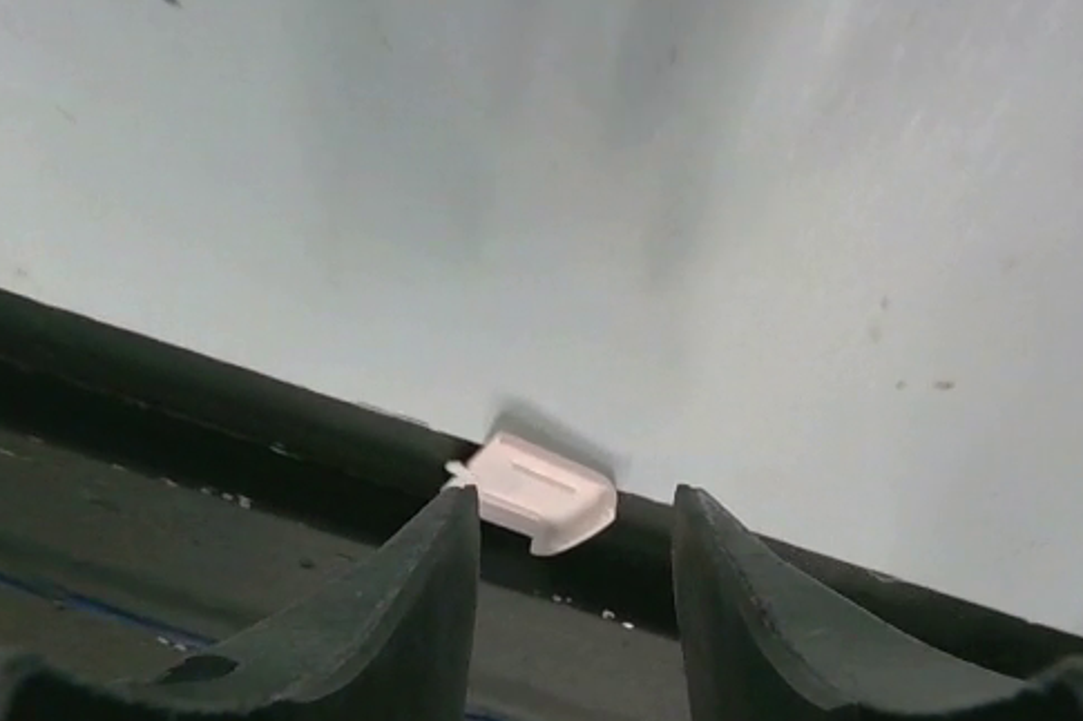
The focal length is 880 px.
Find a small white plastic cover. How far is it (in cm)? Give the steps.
Pixel: (543, 496)
Edges: (454, 462), (602, 530)
Size in pixels = √((602 - 454)² + (530 - 462)²) = 163 px
Actual size ≈ 4.2 cm
Depth = focal length · actual size / size in pixels = 880 · 4.2 / 163 = 22.7 cm
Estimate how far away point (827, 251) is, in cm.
17.8
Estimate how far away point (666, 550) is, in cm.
23.7
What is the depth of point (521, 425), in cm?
21.1
